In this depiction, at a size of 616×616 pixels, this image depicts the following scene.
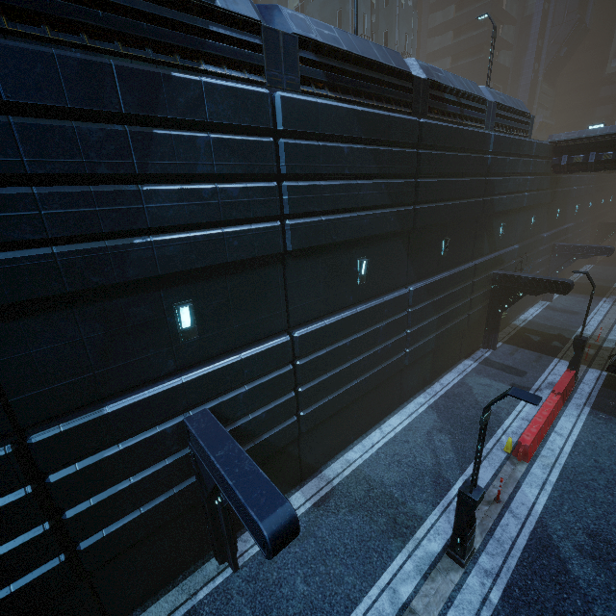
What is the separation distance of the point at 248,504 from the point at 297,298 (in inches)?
208

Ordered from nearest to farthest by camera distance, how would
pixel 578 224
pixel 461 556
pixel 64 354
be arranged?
pixel 64 354 → pixel 461 556 → pixel 578 224

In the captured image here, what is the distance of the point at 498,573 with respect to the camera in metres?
8.17

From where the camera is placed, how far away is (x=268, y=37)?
273 inches

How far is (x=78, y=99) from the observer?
482cm

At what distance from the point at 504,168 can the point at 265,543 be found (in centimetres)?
1867

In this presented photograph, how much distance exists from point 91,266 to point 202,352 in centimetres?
297

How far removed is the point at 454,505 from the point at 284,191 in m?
11.0

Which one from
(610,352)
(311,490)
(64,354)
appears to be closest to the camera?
(64,354)

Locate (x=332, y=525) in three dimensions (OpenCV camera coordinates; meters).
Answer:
(0.77, 6.77, 9.61)

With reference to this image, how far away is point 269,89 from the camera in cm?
720

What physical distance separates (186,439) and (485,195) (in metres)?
16.5

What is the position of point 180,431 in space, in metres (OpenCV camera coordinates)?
(-3.01, 2.92, 7.26)

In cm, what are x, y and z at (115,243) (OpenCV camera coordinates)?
(-350, -118, 559)

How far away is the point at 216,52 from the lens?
6324mm

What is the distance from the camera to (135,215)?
223 inches

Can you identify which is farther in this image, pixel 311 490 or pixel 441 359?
pixel 441 359

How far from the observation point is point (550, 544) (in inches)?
345

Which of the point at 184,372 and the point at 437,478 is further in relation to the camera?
the point at 437,478

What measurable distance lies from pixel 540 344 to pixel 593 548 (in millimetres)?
13676

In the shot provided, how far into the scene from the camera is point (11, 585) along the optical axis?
19.0ft

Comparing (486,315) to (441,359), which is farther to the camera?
(486,315)

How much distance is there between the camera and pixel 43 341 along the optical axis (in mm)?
5395
